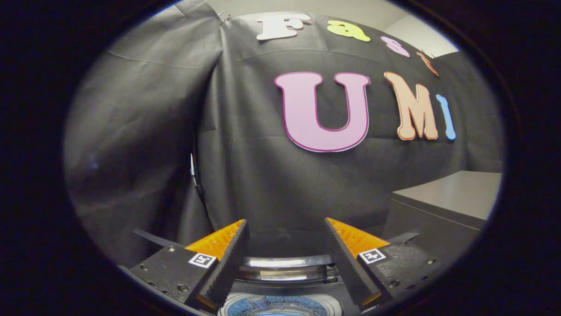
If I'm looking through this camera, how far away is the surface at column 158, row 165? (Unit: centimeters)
Around 24.5 centimeters.

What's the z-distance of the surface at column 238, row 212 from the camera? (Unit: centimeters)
Around 41.9 centimeters.

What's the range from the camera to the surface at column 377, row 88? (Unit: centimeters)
Around 38.9 centimeters.

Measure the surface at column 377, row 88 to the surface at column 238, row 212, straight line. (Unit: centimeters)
Around 65.9 centimeters.

